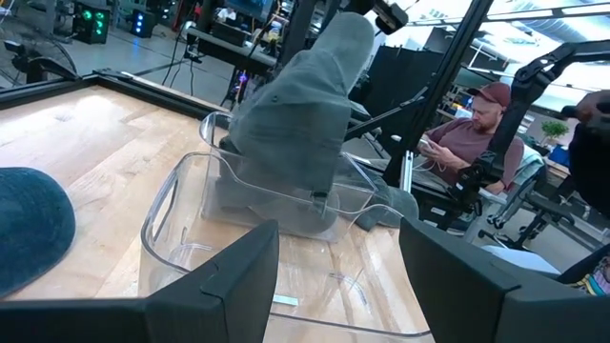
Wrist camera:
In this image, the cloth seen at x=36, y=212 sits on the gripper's left.
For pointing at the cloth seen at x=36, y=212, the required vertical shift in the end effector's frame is down.
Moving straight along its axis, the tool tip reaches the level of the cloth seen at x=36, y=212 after 5.4 inches.
